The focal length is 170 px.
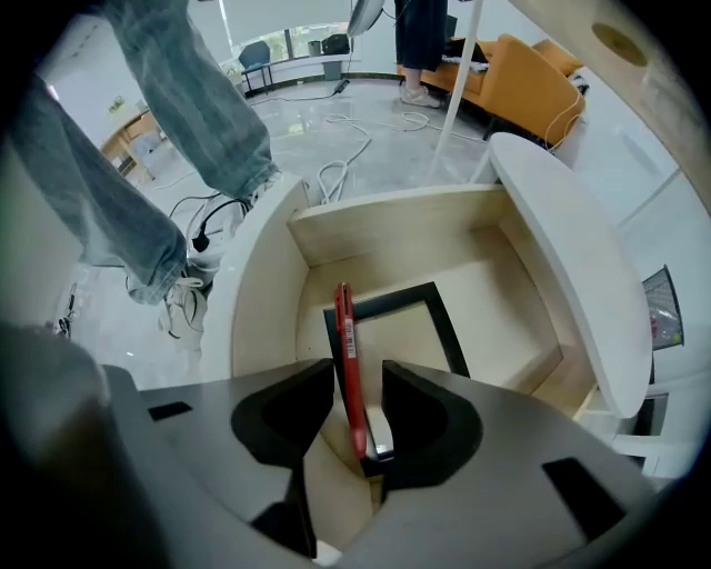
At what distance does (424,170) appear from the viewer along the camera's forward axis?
1.398 ft

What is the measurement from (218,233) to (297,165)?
0.31 m

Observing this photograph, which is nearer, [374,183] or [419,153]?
[374,183]

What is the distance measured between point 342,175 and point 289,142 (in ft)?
1.10

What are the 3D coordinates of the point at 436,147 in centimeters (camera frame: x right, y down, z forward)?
(29.0, -49.4, 51.6)

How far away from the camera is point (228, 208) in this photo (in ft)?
1.08

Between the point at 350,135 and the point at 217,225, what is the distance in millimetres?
567

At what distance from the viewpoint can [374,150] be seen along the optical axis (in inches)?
18.87

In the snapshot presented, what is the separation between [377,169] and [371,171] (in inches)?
0.85

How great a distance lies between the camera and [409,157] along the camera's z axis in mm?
464

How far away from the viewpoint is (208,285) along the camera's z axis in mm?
256

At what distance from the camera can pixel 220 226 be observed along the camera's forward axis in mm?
306

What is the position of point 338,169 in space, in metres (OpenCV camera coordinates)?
(-0.061, -0.298, 0.420)

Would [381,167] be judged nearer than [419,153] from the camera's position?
Yes

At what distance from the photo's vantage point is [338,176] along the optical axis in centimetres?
40.4

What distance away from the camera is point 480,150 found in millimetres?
527

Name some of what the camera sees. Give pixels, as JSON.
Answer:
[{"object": "open drawer", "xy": [383, 228]}, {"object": "white printed label", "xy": [349, 335]}]
